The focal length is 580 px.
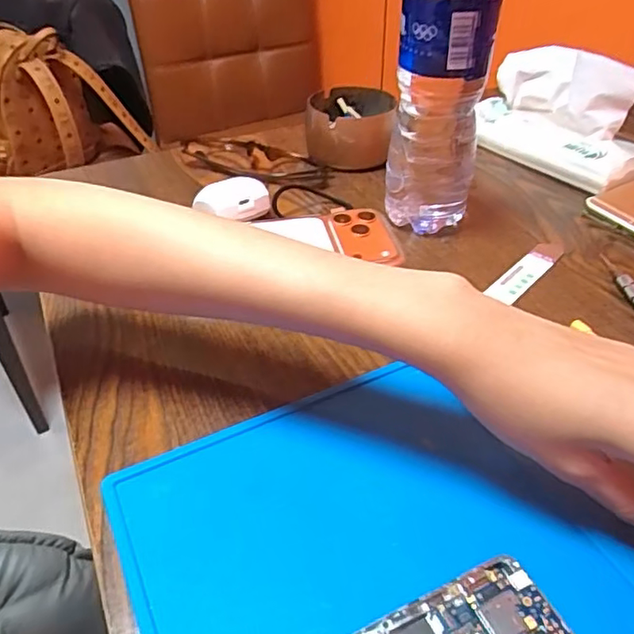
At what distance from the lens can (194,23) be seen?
1278 mm

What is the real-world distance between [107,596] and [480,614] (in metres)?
0.154

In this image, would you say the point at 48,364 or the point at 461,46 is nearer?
the point at 461,46

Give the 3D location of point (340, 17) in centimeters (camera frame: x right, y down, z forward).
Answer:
(5.8, -72.1, 141.3)

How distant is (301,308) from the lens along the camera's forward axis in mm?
256

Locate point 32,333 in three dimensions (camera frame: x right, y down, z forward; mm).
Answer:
(-793, 47, 1645)

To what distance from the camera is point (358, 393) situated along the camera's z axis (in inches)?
12.97

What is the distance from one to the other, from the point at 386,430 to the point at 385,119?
316 millimetres

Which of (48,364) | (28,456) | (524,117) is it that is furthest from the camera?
(48,364)

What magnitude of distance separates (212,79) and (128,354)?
3.749 ft

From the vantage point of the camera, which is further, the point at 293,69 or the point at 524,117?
the point at 293,69

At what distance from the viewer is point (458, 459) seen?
0.970 ft

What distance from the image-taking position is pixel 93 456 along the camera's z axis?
0.994 ft

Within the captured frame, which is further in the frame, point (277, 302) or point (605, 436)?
point (277, 302)

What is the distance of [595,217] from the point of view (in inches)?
18.64

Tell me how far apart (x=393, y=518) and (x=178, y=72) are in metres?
1.272

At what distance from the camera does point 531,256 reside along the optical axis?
0.430 m

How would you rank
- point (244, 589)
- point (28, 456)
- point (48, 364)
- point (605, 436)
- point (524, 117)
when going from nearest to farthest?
1. point (605, 436)
2. point (244, 589)
3. point (524, 117)
4. point (28, 456)
5. point (48, 364)

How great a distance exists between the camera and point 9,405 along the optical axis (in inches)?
54.19

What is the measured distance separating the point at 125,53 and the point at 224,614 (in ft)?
4.455

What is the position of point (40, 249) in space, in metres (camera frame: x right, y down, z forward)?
(-0.129, -0.032, 0.277)

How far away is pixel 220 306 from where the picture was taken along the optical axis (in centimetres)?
27.2

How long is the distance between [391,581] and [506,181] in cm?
40.4
